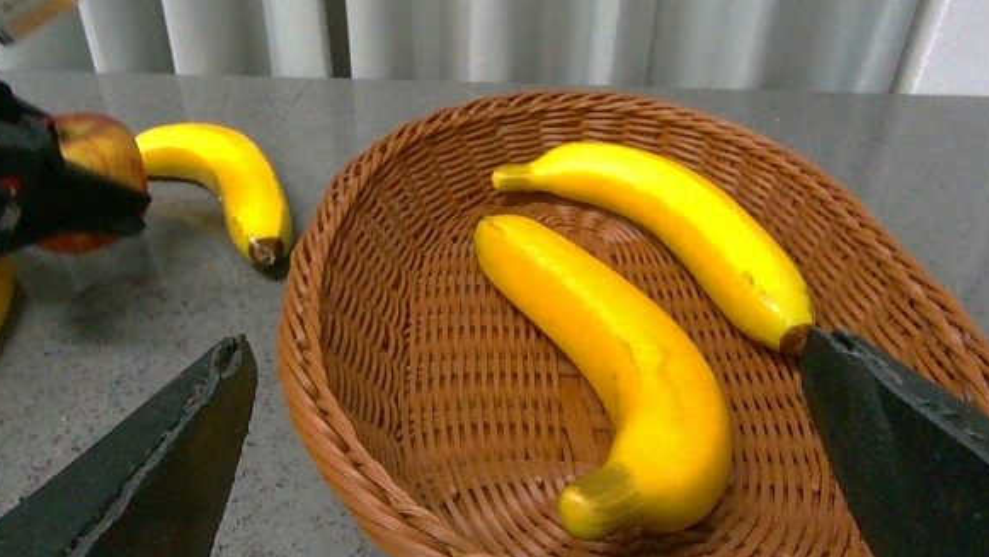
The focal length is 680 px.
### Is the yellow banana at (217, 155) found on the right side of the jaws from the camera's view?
no

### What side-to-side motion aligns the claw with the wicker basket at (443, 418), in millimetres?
Looks like 12 mm to the left.

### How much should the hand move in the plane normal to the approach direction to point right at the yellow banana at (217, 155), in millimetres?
Go 159 mm to the left and 123 mm down.

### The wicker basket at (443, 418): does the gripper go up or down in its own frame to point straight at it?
Move down.

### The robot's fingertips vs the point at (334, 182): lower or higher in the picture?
The robot's fingertips are lower in the picture.

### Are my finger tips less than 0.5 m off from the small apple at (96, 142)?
yes

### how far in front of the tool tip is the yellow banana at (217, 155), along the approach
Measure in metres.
About 0.308 m along the axis.

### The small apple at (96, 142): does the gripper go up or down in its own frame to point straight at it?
In gripper coordinates, the vertical direction toward the small apple at (96, 142) is down.

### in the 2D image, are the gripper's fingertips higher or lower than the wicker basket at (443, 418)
The gripper's fingertips are higher in the 2D image.

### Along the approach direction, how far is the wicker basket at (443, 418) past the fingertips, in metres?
0.112 m.

